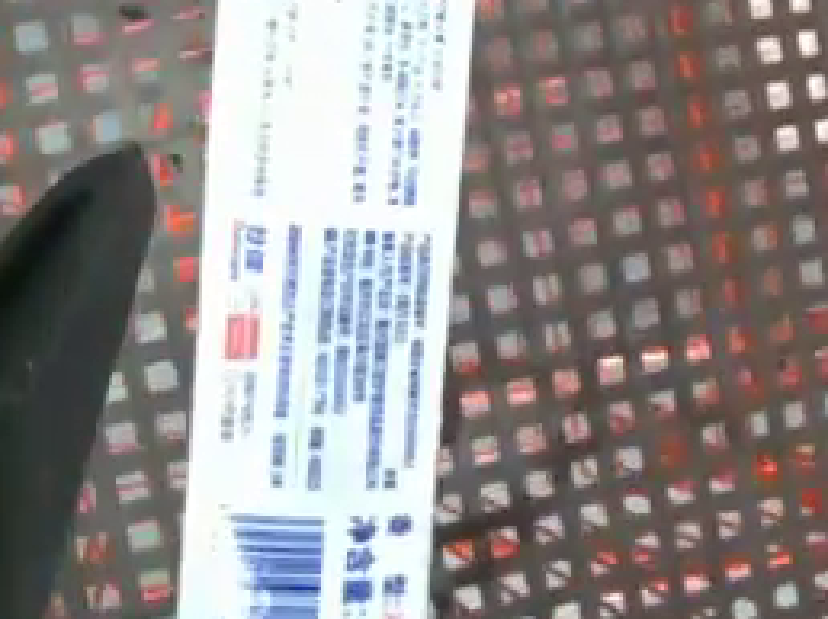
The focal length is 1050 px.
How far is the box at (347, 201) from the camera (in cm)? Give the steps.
Physical size ≈ 4.1 cm
Edges: (206, 191), (456, 209)
Size in the image = √((456 − 206)² + (209 − 191)²) = 251 px
Distance from the camera = focal length × physical size ÷ size in the image = 1050 × 4.1 ÷ 251 = 17.2 cm
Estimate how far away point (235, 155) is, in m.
0.171
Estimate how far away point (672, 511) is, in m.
0.252
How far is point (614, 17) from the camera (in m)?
0.247
